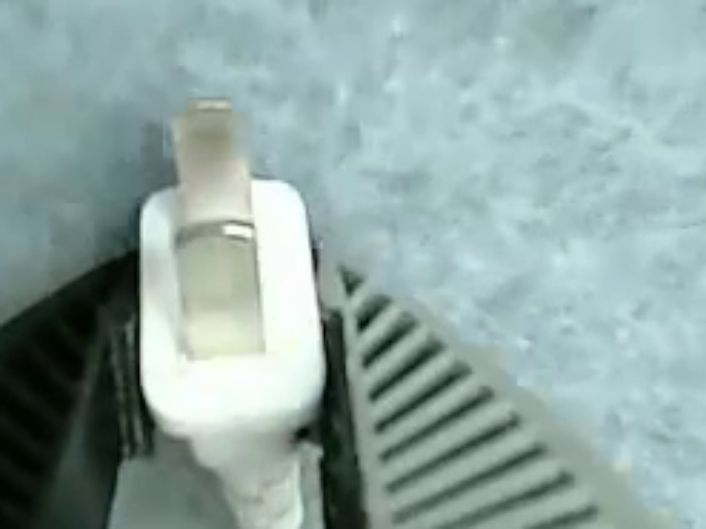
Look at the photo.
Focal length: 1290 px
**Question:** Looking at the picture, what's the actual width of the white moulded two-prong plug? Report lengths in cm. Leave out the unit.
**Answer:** 1.5

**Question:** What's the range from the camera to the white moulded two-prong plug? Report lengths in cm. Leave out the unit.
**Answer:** 10.5

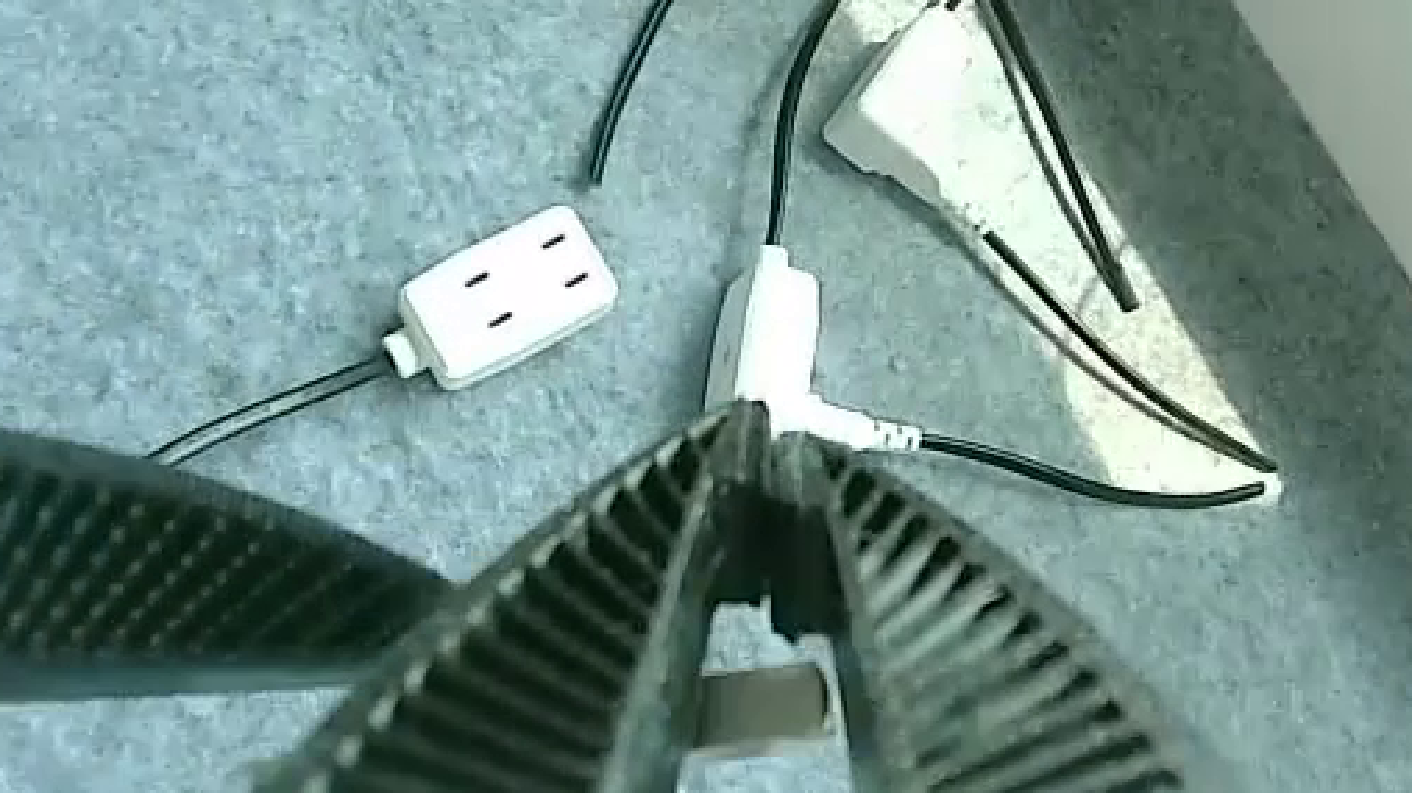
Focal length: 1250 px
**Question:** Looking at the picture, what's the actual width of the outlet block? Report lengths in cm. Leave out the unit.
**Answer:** 2.9

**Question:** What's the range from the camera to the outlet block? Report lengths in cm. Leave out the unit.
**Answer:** 29.1

